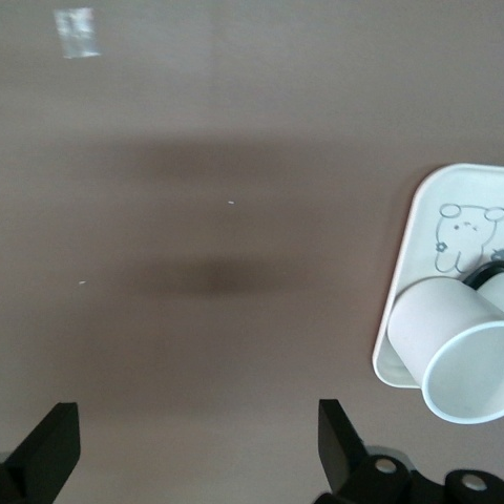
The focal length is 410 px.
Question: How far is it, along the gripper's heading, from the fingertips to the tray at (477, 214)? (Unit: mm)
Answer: 187mm in the pointing direction.

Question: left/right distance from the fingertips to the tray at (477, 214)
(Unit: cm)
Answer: 22.3cm to the right to line up with the tray at (477, 214).

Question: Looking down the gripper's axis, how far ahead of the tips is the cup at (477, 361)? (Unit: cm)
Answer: 19.9cm more.

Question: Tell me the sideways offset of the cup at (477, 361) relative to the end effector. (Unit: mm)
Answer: It's 237mm to the right.

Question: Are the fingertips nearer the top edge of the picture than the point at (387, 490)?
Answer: Yes.

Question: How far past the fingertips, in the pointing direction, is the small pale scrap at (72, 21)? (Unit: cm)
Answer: Around 13.2cm forward.

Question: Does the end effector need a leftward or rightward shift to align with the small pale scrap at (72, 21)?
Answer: Left, as far as I can tell.

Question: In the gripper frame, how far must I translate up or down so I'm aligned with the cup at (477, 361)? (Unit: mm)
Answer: The up/down move of the end effector in its own frame that lines it up with the cup at (477, 361) is 51mm down.

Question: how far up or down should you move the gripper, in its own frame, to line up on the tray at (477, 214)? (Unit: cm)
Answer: The up/down offset of the tray at (477, 214) from the tool axis, in the gripper's frame, is 8.2cm up.

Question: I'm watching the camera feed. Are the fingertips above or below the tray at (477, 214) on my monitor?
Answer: In the photo, the fingertips are below the tray at (477, 214).

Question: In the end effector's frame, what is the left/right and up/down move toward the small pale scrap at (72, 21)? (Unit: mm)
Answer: The in-plane displacement from the gripper axis to the small pale scrap at (72, 21) amounts to 96mm to the left and 213mm up.

